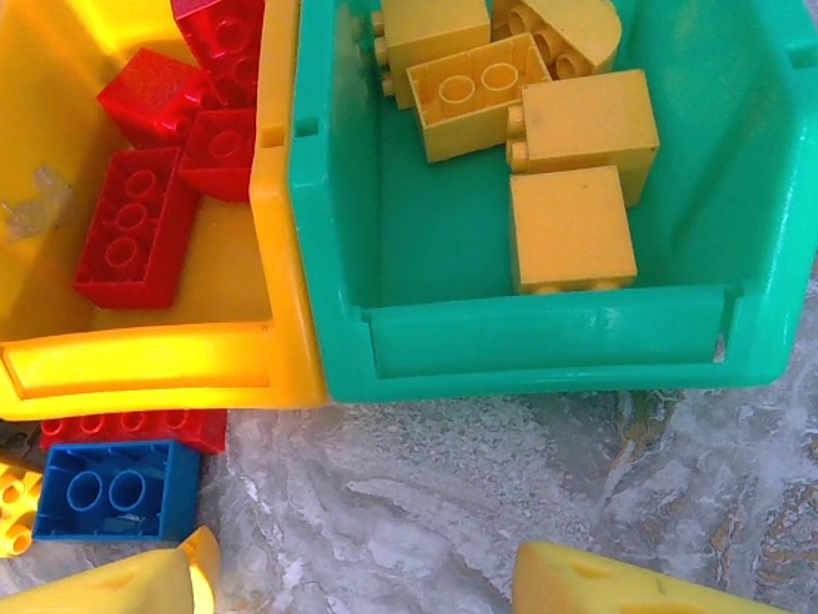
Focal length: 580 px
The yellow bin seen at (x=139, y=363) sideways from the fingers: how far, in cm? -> 6.5 to the left
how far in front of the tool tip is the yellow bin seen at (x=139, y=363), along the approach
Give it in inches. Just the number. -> 3.7
